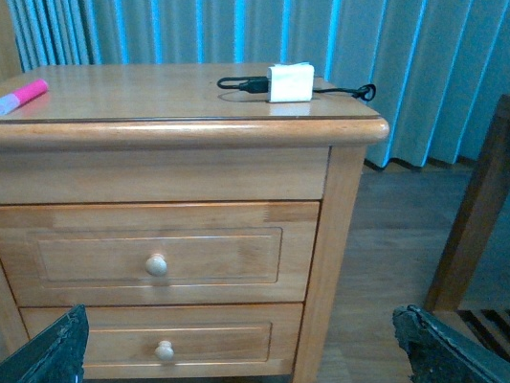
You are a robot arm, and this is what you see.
Fingertips: closer than 500 mm to the white charger block located at (291, 80)? yes
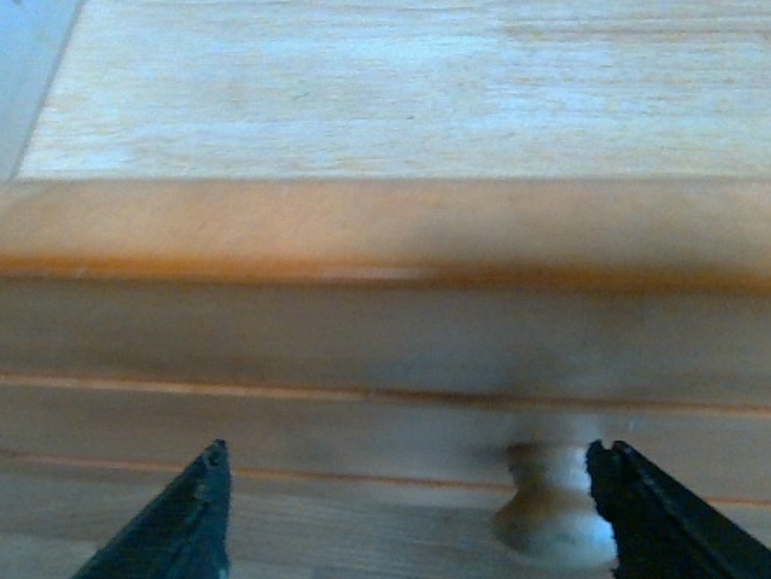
Fingertips: closer than 40 mm to the round knob located at (554, 510)? yes
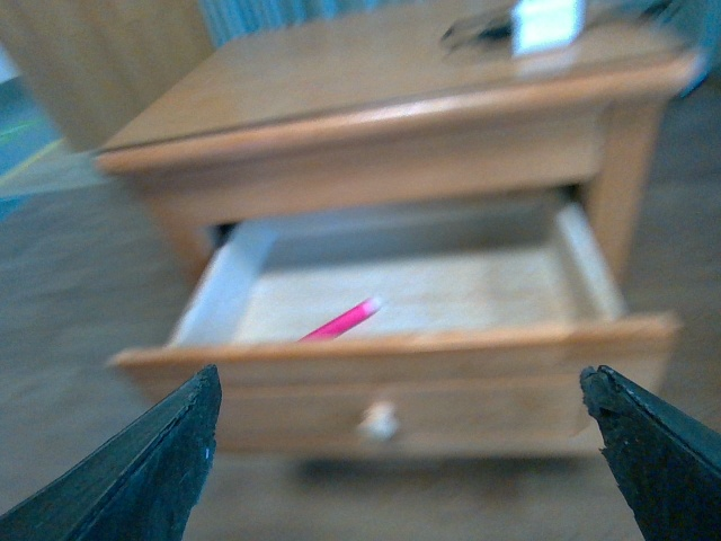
Fingertips: closer than 100 mm to the knob located at (380, 420)? no
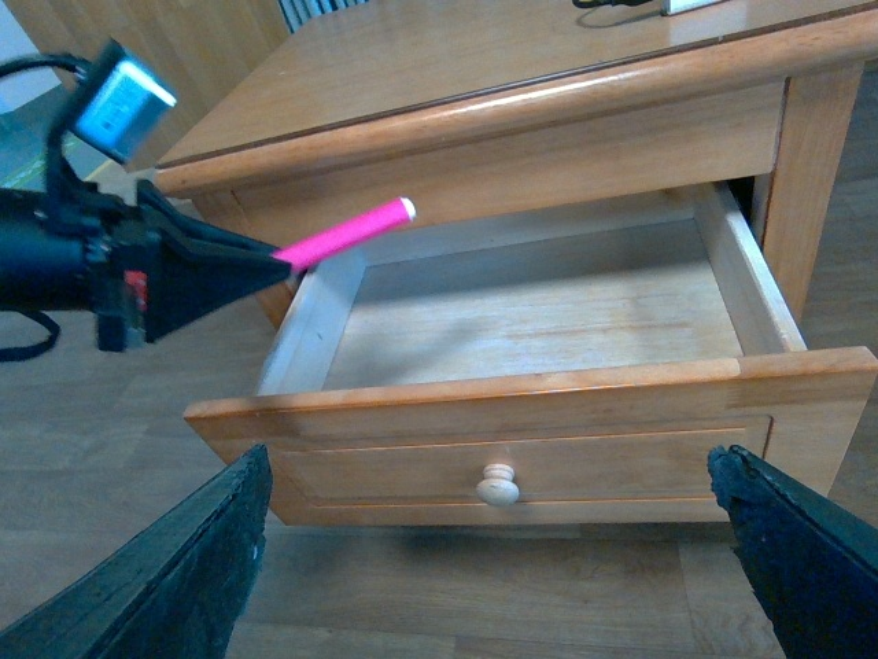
Fingertips: closer than 100 mm to the pink marker located at (345, 234)? no
